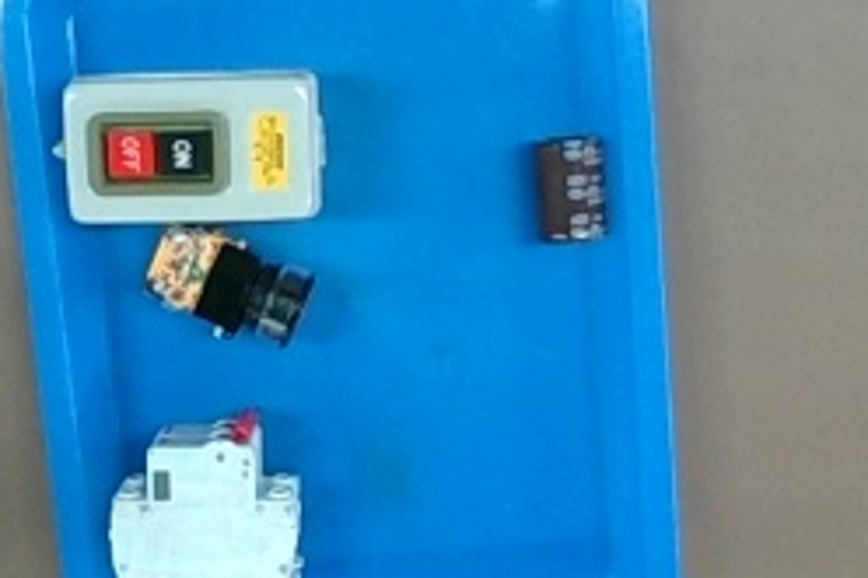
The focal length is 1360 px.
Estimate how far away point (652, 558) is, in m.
0.586
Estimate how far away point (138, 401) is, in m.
0.604
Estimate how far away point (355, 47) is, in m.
0.579
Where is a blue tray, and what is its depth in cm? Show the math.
Location: (449, 397)
Edges: (33, 317), (658, 268)
Size in the image = sqrt((658 - 33)^2 + (317 - 268)^2) = 627 px
True size ≈ 26.3 cm
Distance from the camera = focal length * true size / size in the image = 1360 * 26.3 / 627 = 57.0 cm
